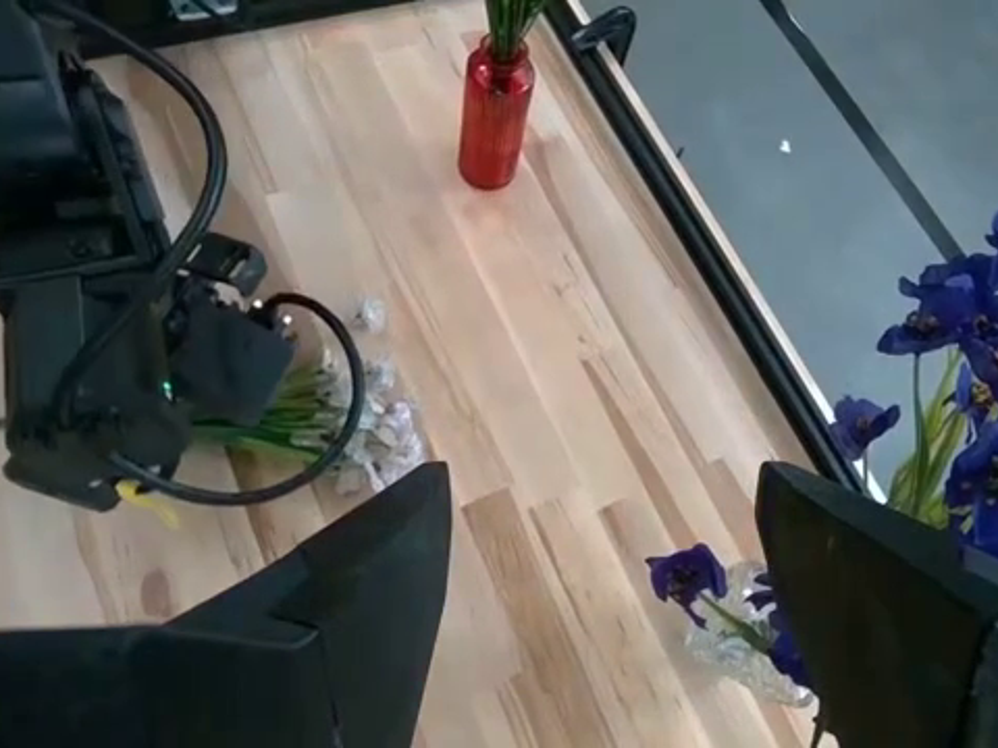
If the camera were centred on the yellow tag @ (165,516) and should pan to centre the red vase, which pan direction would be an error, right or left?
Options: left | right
left
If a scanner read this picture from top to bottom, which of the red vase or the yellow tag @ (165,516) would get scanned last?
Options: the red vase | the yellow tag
the yellow tag
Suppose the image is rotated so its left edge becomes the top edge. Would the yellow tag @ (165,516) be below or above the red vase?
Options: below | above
above
